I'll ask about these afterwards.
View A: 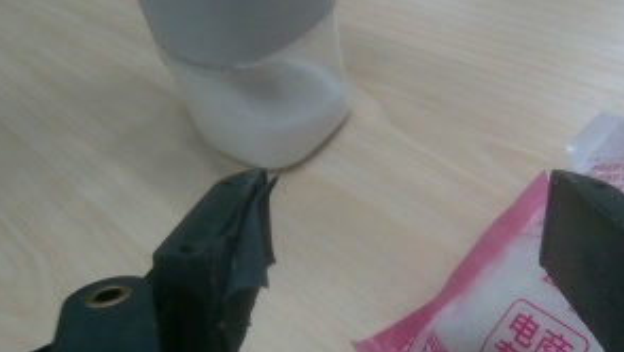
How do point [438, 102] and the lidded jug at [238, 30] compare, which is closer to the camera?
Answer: lidded jug at [238, 30]
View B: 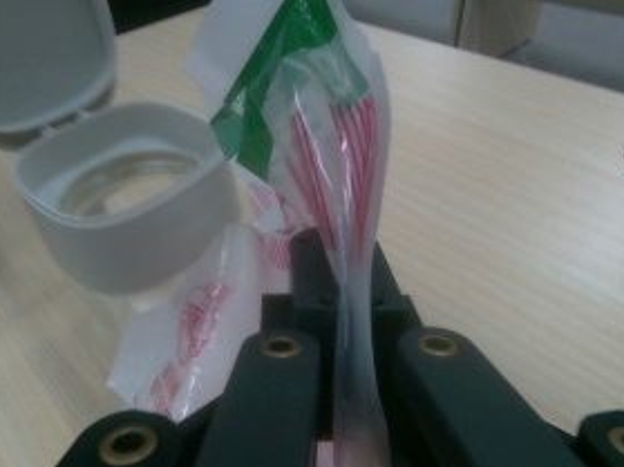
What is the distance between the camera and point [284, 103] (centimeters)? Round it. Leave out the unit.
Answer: 10
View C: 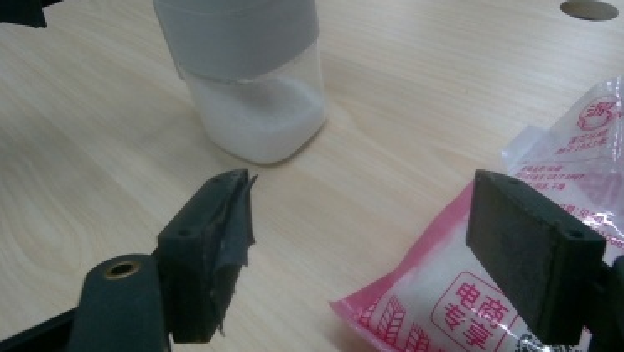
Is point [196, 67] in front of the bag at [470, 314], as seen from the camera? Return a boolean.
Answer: false
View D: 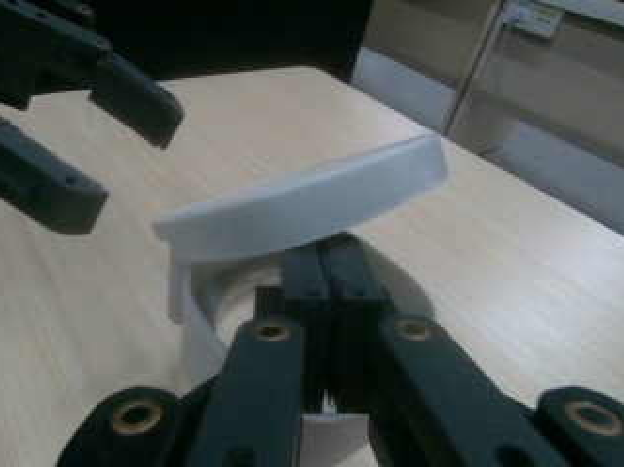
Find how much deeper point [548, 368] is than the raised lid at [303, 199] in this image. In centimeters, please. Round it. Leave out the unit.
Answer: 18
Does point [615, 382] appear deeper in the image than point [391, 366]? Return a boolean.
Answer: true
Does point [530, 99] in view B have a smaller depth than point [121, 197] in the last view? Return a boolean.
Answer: false
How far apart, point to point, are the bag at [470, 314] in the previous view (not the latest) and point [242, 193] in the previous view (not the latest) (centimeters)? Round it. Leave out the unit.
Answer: 9
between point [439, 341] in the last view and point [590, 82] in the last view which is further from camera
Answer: point [590, 82] in the last view
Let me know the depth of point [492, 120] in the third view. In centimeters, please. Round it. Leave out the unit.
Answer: 25
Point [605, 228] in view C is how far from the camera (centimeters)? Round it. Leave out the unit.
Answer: 12
